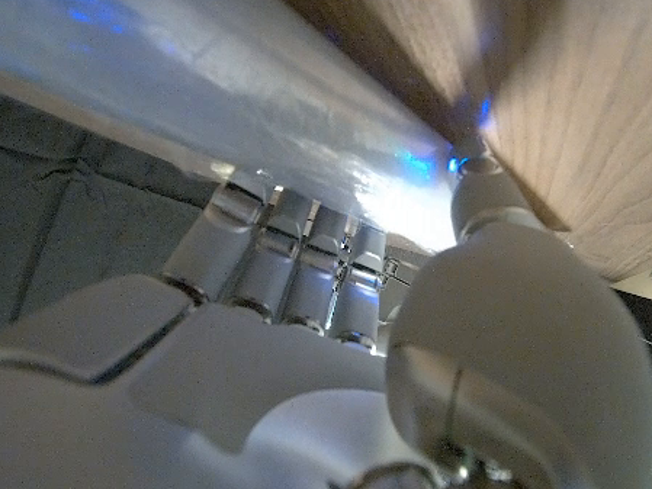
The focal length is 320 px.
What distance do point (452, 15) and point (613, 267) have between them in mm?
359

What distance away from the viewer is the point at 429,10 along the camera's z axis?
0.09m

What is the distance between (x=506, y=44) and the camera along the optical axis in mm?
86

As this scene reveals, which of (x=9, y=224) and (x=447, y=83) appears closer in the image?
(x=447, y=83)

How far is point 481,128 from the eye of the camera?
13.3 cm

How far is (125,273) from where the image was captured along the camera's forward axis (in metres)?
0.75

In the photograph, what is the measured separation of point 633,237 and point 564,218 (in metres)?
0.05

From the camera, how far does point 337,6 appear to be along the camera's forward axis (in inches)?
3.77

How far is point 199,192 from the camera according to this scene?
31.47 inches

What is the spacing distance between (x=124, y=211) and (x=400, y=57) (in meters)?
0.74

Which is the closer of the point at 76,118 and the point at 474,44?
the point at 474,44

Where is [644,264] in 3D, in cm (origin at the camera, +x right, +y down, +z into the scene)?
(28.5, 1.7, 25.9)

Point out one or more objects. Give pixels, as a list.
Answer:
- roll [192, 102]

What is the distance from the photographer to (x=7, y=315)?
2.079 feet

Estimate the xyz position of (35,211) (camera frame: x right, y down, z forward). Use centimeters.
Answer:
(-49.2, -5.2, 61.0)

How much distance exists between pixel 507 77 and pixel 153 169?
74.7cm

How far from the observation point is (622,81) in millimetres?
83

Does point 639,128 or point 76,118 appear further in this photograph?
point 76,118
